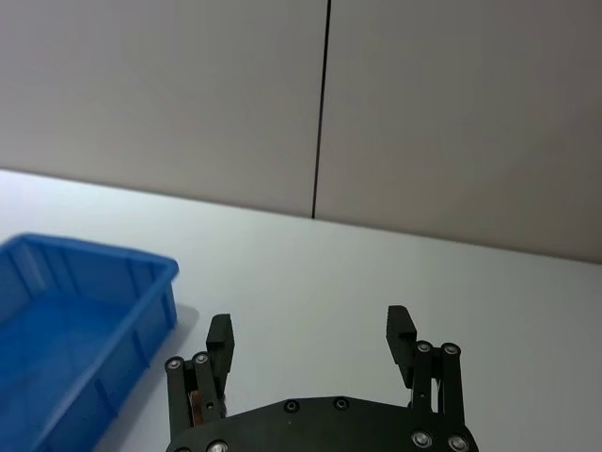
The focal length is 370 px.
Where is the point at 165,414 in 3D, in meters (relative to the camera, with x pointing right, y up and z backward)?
(-0.108, -0.151, -0.295)

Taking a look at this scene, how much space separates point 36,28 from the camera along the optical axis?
496 millimetres

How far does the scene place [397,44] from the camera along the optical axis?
1.333ft

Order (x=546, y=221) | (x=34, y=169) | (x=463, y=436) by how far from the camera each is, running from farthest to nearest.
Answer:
(x=34, y=169) > (x=546, y=221) > (x=463, y=436)

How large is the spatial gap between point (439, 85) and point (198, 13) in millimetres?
298

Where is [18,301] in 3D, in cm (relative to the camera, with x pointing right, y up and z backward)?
(-28.2, -7.6, -36.9)

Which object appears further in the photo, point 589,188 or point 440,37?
point 589,188

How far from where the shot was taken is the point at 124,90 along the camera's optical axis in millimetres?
515

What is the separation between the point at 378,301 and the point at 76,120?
511mm

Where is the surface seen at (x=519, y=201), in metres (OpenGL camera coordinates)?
(0.277, 0.031, -0.461)

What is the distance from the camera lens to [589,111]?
39.0 cm

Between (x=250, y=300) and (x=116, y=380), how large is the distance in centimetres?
15.7

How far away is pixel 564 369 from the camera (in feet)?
1.127

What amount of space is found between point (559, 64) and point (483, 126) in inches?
3.48

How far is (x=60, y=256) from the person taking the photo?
1.202 feet

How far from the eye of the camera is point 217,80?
0.479 m

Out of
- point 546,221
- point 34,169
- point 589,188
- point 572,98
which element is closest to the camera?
point 572,98

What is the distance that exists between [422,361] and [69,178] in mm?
650

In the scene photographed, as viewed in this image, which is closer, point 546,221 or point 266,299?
point 266,299

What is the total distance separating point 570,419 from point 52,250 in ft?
1.617

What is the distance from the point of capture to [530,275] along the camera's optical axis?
0.453 m

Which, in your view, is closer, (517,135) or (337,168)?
(517,135)

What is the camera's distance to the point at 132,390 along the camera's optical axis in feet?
1.018
